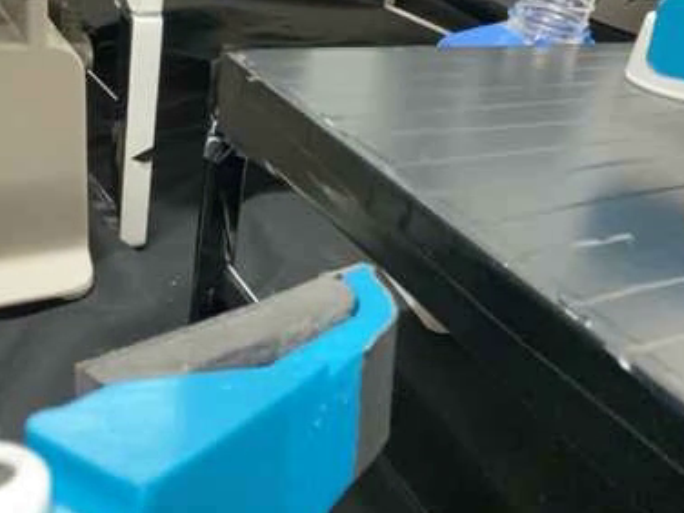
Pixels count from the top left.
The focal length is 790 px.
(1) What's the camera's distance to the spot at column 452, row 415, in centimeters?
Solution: 37.3 cm
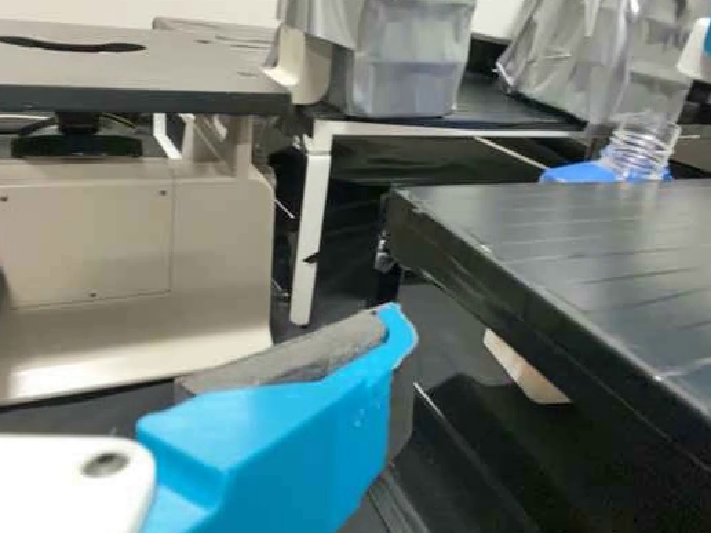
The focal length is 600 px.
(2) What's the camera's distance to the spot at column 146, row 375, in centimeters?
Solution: 36.1 cm
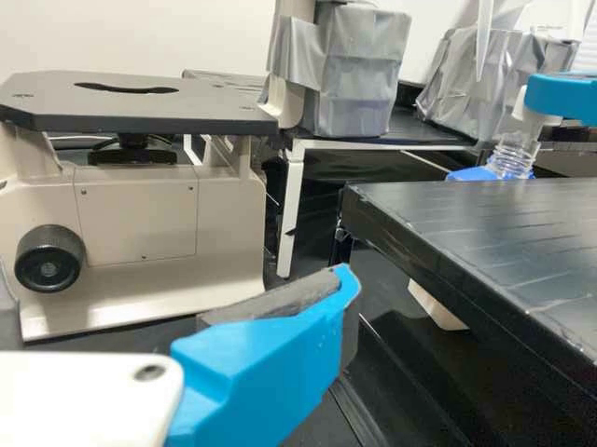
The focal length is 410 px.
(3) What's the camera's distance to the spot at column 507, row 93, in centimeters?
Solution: 43.3 cm
